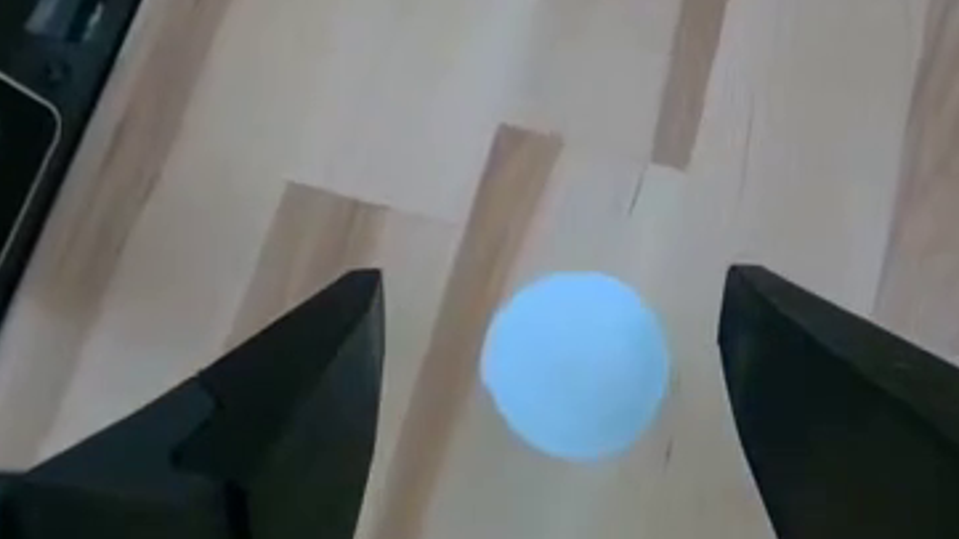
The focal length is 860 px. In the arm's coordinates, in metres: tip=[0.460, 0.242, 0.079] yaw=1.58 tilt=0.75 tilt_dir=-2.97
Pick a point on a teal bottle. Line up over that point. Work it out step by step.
Teal bottle: at (572, 365)
Going straight down, the gripper lands at: (565, 325)
Gap right in the picture ~ 0.001 m
Gap up in the picture ~ -0.005 m
Picture right, in the arm's axes = (cos(yaw), sin(yaw)) = (cos(1.58), sin(1.58)) = (-0.009, 1.000)
Picture up, in the arm's axes = (-sin(yaw), cos(yaw)) = (-1.000, -0.009)
Move = gap right * picture right + gap up * picture up = 0.001 * (-0.009, 1.000) + (-0.005) * (-1.000, -0.009) = (0.005, 0.001) m
New position = tip + move = (0.460, 0.242) + (0.005, 0.001) = (0.465, 0.243) m
Length of the move = sqrt(0.005**2 + 0.001**2) = 0.005 m
Lined up already (within 0.02 m)? 0.005 < 0.02, so yes
